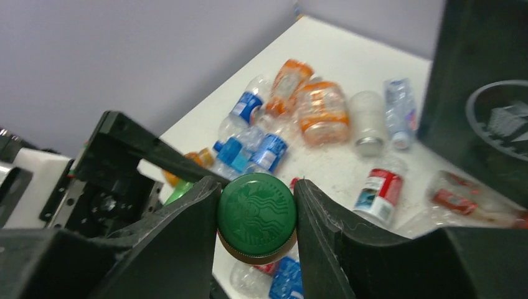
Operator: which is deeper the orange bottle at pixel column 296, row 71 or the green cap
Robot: orange bottle
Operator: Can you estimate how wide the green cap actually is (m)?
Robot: 0.035
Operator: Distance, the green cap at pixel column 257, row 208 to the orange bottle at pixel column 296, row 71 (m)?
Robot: 0.637
